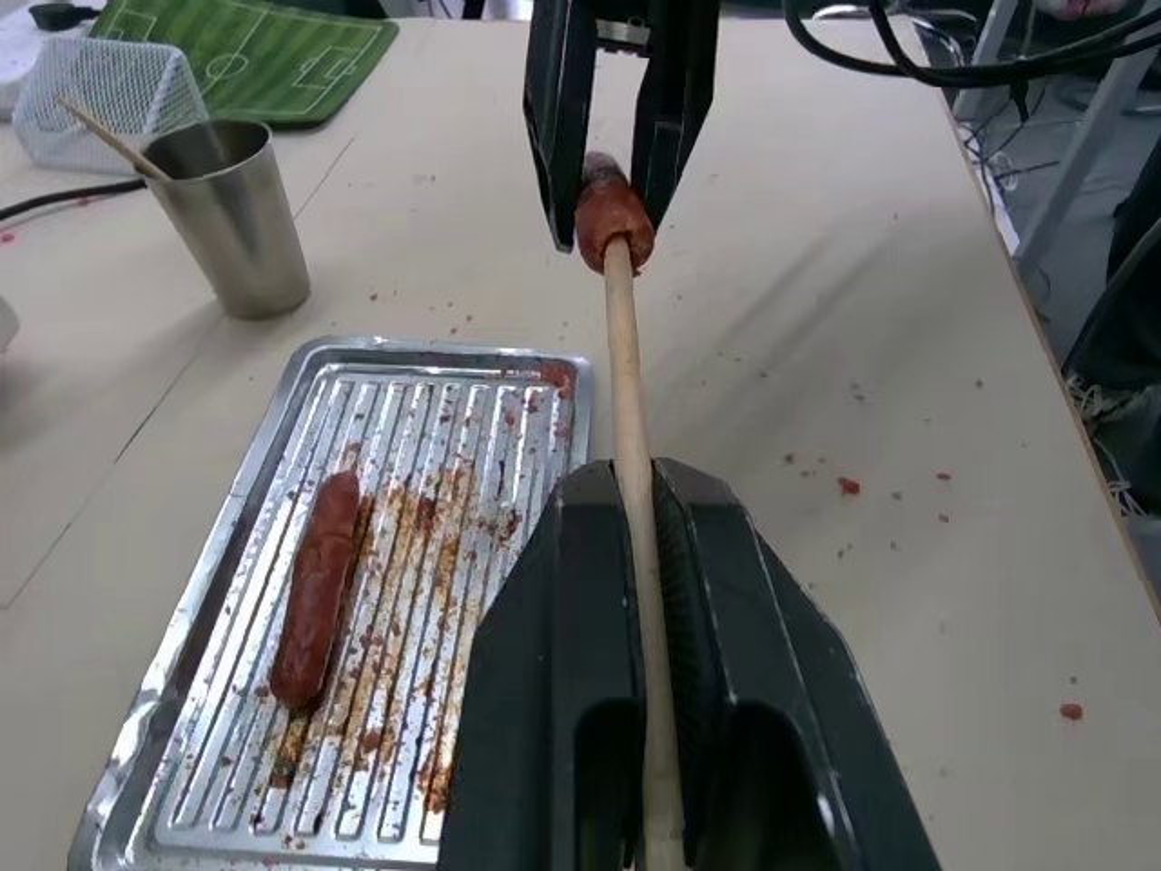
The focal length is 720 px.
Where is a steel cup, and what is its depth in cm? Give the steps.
Position in the image: (233, 215)
Endpoints: (180, 234), (287, 205)
Size in pixels = √((287 - 180)² + (234 - 205)²) = 111 px
Real size ≈ 5.2 cm
Depth = focal length · real size / size in pixels = 720 · 5.2 / 111 = 33.7 cm
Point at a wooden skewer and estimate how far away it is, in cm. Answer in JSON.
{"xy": [632, 401], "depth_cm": 10.6}
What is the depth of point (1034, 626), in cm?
23.5
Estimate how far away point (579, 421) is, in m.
0.31
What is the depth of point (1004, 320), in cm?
34.5
